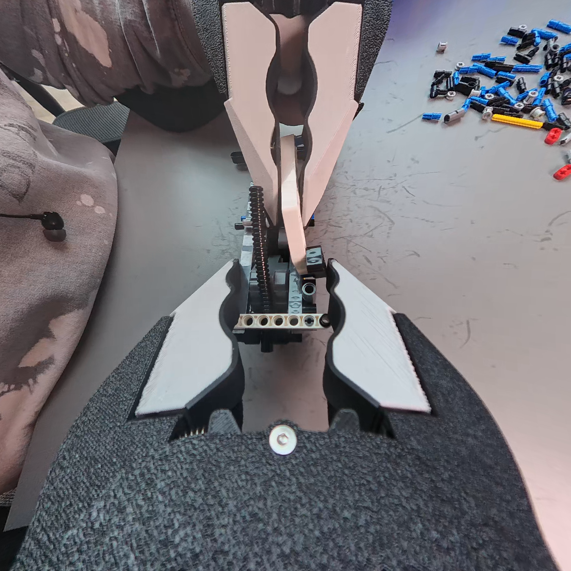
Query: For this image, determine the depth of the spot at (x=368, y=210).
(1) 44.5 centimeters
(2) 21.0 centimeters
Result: (2) 21.0 centimeters
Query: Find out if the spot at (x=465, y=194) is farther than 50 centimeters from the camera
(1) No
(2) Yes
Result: (1) No
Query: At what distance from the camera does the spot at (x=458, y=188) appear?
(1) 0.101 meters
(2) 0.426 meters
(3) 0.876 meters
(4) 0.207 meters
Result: (4) 0.207 meters
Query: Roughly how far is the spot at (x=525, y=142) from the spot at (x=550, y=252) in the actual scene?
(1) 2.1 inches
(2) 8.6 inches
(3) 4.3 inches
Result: (3) 4.3 inches
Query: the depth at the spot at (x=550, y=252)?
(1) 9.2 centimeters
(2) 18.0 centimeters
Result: (2) 18.0 centimeters
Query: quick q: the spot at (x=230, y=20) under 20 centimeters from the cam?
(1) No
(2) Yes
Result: (2) Yes
